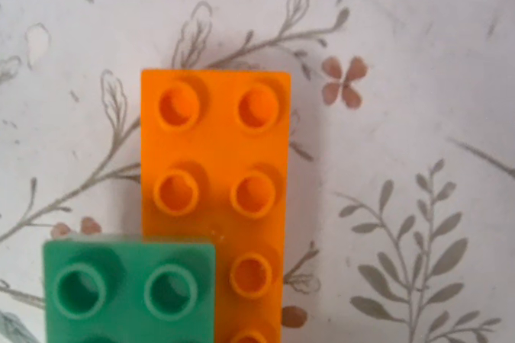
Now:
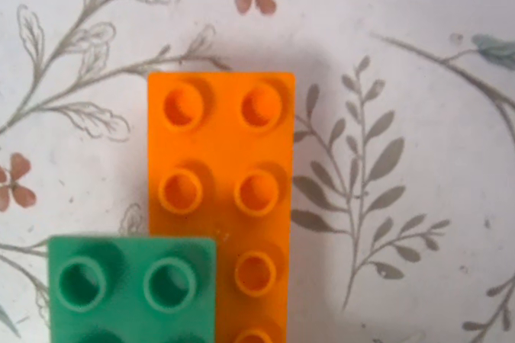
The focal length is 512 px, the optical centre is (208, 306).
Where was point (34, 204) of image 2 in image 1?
hidden
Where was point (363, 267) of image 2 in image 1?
out of view
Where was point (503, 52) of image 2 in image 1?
out of view
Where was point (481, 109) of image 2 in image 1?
out of view
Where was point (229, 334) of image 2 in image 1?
moved
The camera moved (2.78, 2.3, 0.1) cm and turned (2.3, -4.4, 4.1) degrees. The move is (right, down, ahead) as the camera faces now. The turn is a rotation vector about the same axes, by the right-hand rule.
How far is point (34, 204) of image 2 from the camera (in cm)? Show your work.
Match in image 1: hidden, so can't triangulate
Estimated depth ≈ 13.5 cm
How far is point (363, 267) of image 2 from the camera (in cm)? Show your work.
Match in image 1: out of view, so can't triangulate
Estimated depth ≈ 13.3 cm
